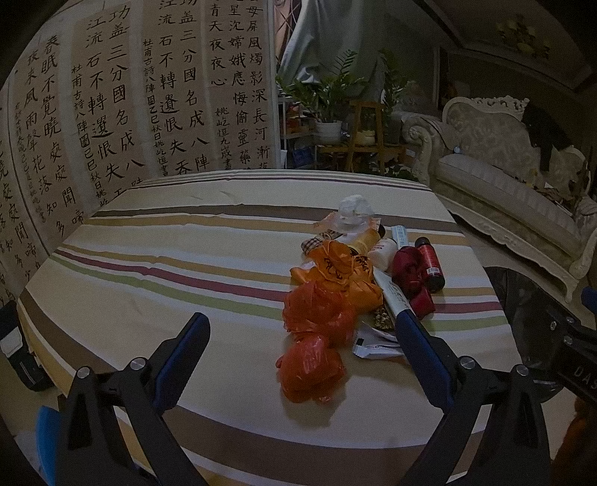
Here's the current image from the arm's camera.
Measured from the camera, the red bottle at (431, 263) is 19.4 cm away.
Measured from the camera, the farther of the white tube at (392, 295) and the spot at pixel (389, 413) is the white tube at (392, 295).
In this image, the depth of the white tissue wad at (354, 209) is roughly 27.0 cm.
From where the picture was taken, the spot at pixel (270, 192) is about 37.4 cm away.
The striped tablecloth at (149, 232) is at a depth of 29.5 cm.
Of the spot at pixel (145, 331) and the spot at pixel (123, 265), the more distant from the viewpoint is the spot at pixel (123, 265).
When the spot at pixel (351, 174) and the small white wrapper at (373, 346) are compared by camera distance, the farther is the spot at pixel (351, 174).
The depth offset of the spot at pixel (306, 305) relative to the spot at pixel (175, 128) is -58.2 cm.
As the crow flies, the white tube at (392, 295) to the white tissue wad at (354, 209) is 13.6 cm.
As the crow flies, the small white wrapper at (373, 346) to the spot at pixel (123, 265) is 30.3 cm.
